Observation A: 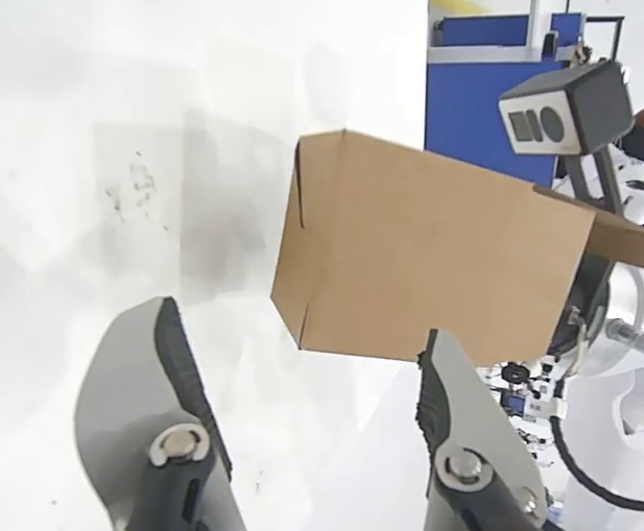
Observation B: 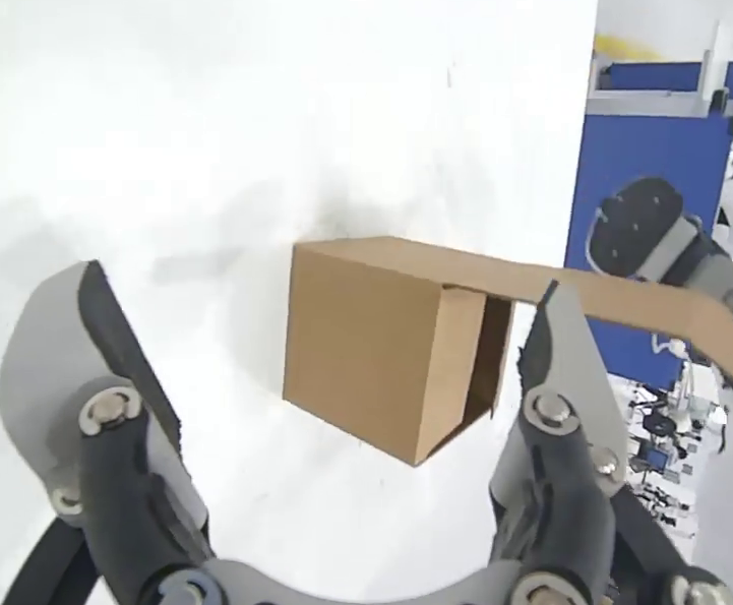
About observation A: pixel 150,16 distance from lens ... 20.1 centimeters
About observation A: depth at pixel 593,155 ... 25.4 centimeters
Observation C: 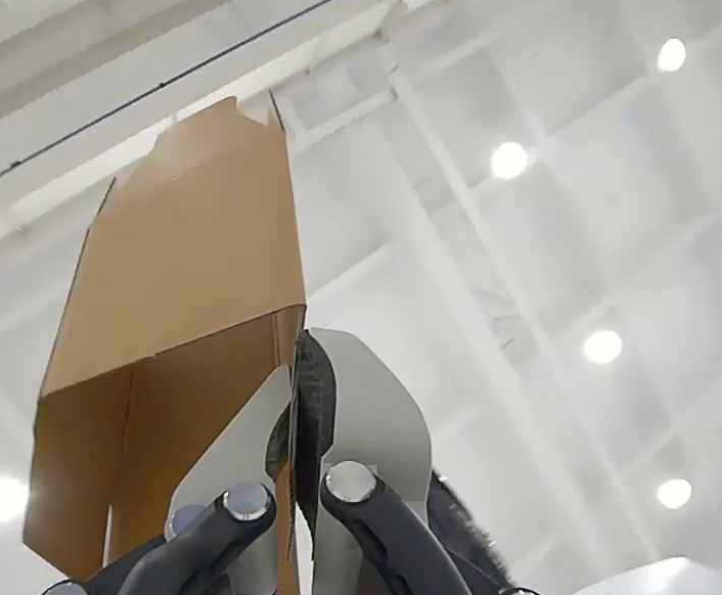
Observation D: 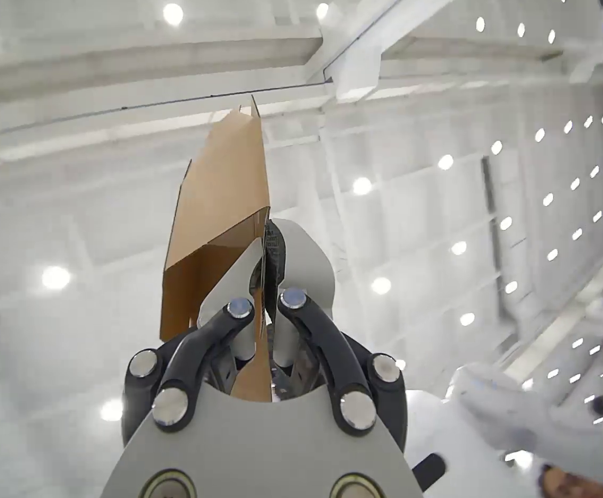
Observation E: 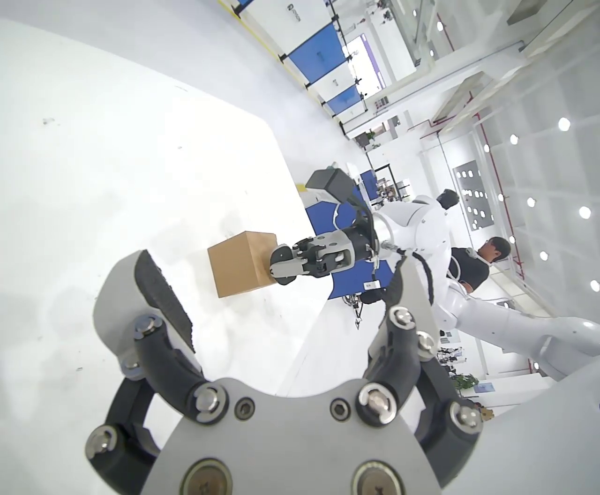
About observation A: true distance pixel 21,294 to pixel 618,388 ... 33.2 centimeters
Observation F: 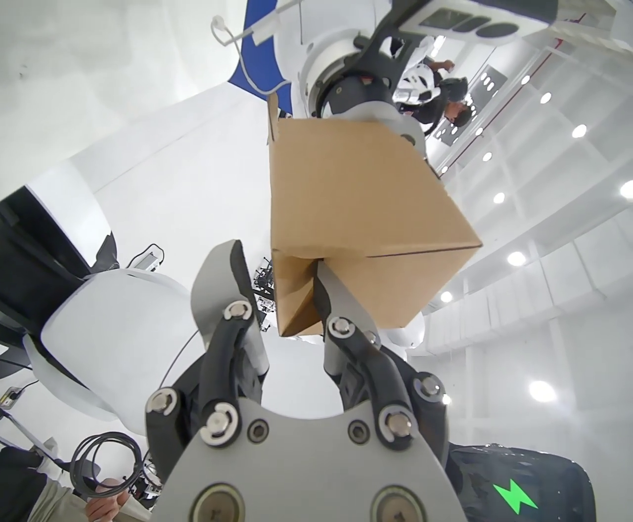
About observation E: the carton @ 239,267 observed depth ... 32.6 centimeters
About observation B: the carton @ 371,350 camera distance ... 21.1 centimeters
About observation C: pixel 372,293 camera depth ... 367.8 centimeters
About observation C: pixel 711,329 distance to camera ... 415.4 centimeters
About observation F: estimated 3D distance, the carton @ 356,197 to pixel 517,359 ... 569.2 centimeters
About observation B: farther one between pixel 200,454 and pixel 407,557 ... pixel 407,557
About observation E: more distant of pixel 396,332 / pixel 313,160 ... pixel 313,160
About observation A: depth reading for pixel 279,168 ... 29.5 centimeters
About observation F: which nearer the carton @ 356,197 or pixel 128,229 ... the carton @ 356,197
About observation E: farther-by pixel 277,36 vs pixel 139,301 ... 329.8 centimeters
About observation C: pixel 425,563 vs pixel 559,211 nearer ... pixel 425,563
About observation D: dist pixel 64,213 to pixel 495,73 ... 656.9 centimeters
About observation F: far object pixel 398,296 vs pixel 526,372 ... pixel 526,372
